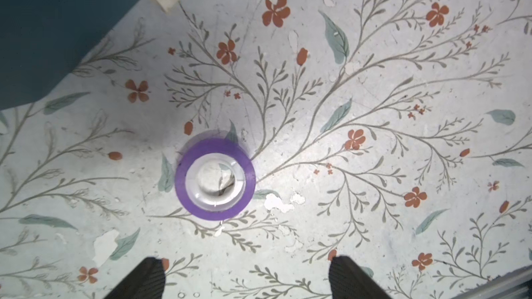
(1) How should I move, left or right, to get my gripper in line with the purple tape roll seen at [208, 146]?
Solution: left
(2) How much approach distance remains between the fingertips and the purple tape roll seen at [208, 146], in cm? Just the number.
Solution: 6.7
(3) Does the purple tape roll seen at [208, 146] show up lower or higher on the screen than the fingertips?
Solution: higher
